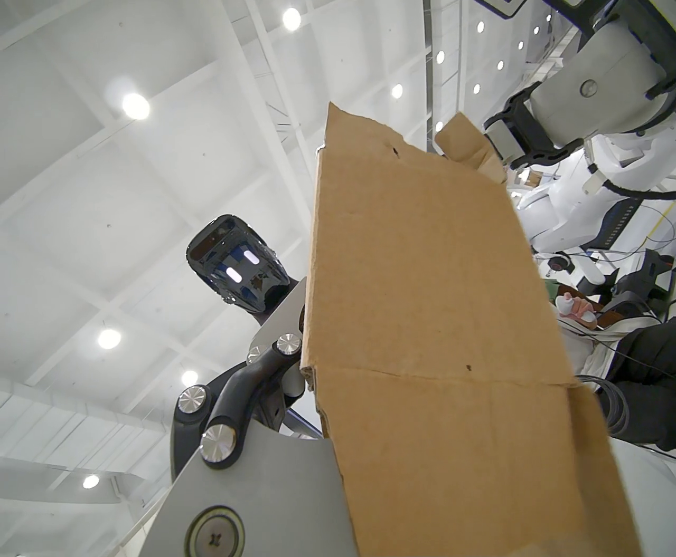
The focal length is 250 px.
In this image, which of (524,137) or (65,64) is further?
(65,64)

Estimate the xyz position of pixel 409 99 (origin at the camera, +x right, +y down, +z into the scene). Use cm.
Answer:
(140.1, -290.4, 427.6)

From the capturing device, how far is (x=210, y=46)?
2.769 m

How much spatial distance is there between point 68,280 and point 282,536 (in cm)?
400.4

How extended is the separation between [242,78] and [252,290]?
342.7 centimetres

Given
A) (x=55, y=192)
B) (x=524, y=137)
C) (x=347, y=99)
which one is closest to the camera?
(x=524, y=137)

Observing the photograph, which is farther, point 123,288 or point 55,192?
point 123,288

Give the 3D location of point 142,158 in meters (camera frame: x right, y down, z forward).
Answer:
(-2.105, -1.231, 2.796)

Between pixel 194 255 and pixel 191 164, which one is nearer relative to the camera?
pixel 194 255

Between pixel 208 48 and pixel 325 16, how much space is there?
1565 mm

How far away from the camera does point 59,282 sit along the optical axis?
2686mm

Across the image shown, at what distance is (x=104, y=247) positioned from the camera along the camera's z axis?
2877 mm

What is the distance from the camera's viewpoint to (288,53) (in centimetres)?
311.9

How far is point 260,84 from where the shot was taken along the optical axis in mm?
3202

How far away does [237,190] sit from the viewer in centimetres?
353.5

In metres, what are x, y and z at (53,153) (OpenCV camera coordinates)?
(-2.681, -1.109, 2.281)

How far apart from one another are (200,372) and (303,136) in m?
4.111

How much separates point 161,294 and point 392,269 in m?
4.158

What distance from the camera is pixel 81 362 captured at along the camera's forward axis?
10.531ft

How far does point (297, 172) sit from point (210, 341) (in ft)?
9.975

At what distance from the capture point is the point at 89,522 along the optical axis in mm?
3374

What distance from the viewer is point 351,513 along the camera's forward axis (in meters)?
0.045

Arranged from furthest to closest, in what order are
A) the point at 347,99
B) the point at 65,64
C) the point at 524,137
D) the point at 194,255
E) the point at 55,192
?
the point at 347,99
the point at 55,192
the point at 65,64
the point at 194,255
the point at 524,137
